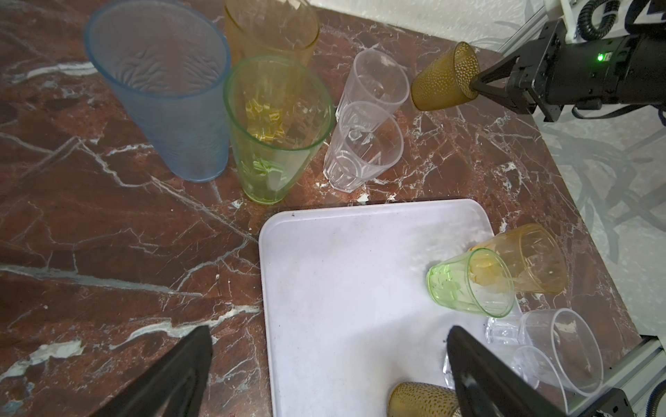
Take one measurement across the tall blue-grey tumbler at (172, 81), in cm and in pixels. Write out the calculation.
Physical size ≈ 8.5 cm
Edges: (128, 113), (227, 44)
Size in pixels = sqrt((227 - 128)^2 + (113 - 44)^2) = 121 px
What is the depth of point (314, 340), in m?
0.26
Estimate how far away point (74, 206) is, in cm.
22.6
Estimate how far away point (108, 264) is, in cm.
22.2
